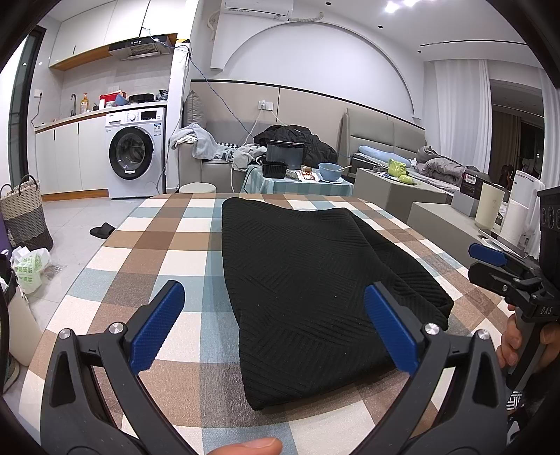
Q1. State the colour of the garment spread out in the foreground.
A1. The garment is black.

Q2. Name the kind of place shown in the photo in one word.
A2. Apartment

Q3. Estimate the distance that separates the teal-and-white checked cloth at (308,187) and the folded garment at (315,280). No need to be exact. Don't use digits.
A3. four feet

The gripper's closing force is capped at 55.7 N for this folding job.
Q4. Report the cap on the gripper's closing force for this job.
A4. The closing force is capped at 55.7 N.

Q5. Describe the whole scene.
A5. A dark garment lies spread on a checked cloth in a bright home, with the blue-padded tips of a gripper reaching in from the sides. Behind it are a small kitchen area with a front-loading washing machine, a cluttered table and grey upholstered furniture. Another gripper with blue pads is held by a hand at the right.

